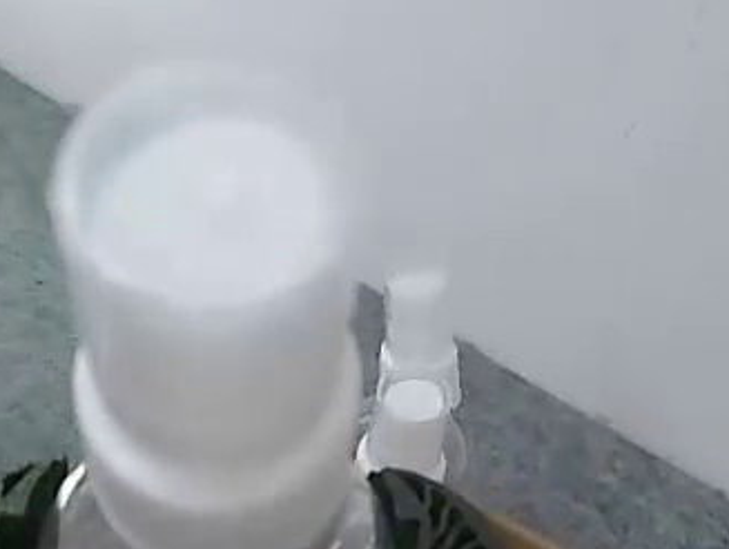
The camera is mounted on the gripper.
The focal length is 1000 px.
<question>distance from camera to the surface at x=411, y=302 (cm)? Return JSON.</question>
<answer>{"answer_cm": 28.0}</answer>
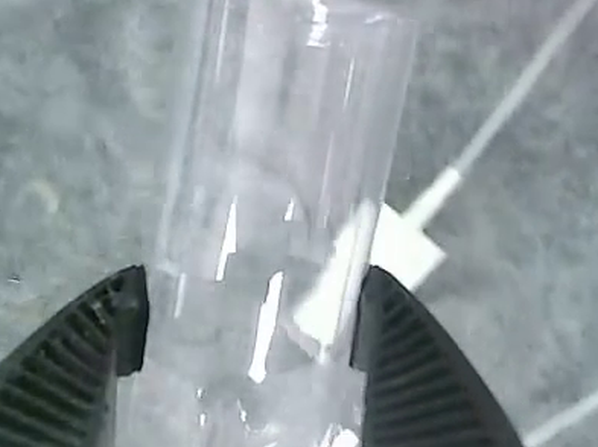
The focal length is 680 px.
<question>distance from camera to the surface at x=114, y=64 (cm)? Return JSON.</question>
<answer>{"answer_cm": 17.2}</answer>
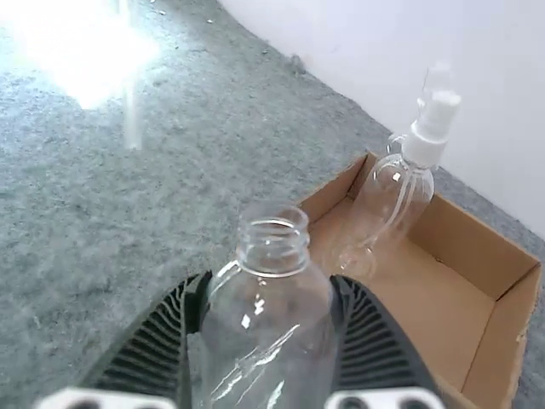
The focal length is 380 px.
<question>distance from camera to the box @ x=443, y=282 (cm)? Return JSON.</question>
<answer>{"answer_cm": 31.9}</answer>
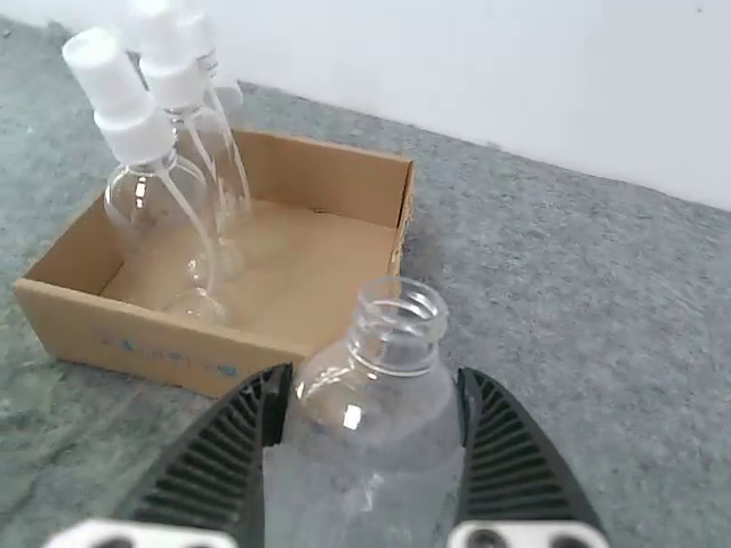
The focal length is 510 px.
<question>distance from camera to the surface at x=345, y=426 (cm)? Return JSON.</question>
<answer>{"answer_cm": 11.4}</answer>
